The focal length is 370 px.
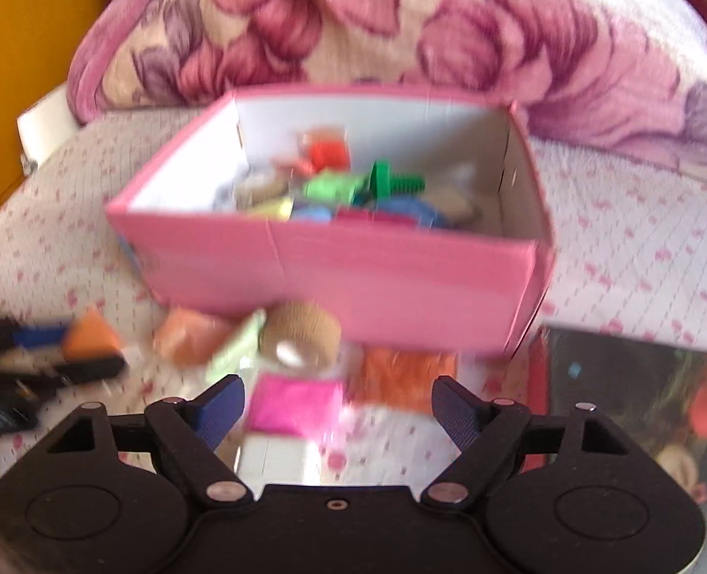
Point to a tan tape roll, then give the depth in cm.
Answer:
(301, 336), 21.5 cm

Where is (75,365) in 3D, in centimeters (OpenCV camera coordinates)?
(-13.5, 3.8, 14.2)

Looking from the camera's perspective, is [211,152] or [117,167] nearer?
[211,152]

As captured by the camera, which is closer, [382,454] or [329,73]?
[382,454]

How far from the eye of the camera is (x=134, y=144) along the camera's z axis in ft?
1.694

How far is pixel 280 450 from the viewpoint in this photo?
185 millimetres

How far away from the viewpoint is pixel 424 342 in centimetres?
23.0

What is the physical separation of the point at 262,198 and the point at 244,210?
2.0 cm

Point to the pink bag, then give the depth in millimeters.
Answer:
(293,406), 213 millimeters

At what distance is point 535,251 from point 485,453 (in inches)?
4.79

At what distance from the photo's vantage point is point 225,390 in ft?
0.352

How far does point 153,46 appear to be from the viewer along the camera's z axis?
505mm

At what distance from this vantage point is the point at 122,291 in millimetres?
302

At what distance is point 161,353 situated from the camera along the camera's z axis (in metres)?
0.241

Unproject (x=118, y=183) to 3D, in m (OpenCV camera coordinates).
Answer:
(-0.330, -0.149, 0.441)

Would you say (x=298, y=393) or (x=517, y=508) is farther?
(x=298, y=393)

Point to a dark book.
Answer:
(638, 374)

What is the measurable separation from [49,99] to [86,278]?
0.701 meters

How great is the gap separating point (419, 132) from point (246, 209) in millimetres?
173

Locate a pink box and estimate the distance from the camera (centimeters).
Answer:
(336,273), 20.1 centimeters

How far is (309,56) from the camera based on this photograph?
17.65 inches

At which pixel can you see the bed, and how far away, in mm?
[638, 253], 291 mm
